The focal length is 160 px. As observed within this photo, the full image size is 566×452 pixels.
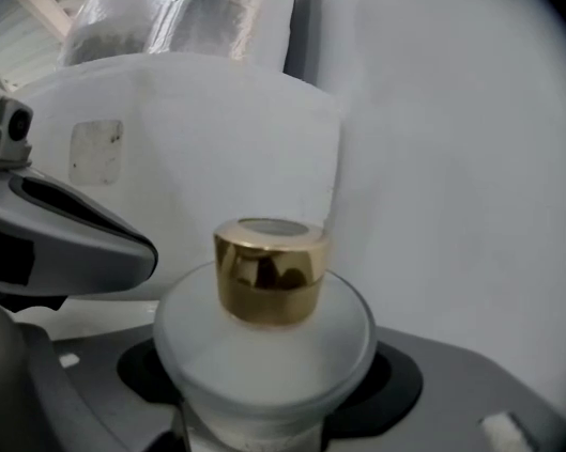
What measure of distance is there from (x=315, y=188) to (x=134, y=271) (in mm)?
176

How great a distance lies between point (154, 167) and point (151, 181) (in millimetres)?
12

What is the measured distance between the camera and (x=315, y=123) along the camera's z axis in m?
0.162

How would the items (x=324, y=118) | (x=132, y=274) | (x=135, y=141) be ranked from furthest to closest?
(x=324, y=118), (x=135, y=141), (x=132, y=274)

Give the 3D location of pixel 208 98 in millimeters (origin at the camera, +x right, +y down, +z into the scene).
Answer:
(-61, -112, 113)

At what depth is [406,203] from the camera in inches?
4.99

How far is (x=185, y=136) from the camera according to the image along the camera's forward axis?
0.373 ft

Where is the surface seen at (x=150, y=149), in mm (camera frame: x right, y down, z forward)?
(-107, -67, 103)

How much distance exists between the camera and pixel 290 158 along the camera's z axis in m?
0.160

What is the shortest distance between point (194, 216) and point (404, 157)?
19.6 centimetres

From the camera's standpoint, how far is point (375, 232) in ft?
0.502

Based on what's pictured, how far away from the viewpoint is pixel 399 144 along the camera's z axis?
0.127 metres

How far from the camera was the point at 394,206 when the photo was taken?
0.136 meters

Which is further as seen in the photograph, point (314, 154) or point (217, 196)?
point (314, 154)

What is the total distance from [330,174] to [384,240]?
9.4 centimetres

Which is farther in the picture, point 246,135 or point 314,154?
point 314,154

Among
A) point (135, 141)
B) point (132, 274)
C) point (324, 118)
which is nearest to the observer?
point (132, 274)

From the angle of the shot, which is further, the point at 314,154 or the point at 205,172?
the point at 314,154

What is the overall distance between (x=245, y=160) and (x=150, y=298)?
171 mm

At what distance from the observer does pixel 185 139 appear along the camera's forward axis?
0.376ft

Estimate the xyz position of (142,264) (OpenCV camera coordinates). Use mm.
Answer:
(-69, 18, 61)

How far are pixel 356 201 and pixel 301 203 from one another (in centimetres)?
6.1

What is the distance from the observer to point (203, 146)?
0.123m
